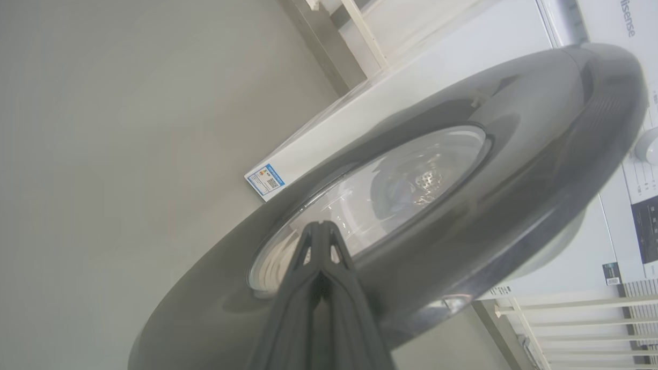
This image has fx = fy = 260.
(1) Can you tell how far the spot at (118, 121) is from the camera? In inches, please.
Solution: around 24.0 in
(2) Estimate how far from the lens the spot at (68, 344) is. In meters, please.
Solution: around 0.385 m
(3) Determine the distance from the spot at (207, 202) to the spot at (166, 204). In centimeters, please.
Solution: around 10.4 cm
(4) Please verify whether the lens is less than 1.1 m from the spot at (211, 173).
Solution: yes
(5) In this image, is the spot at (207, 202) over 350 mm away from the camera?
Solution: yes
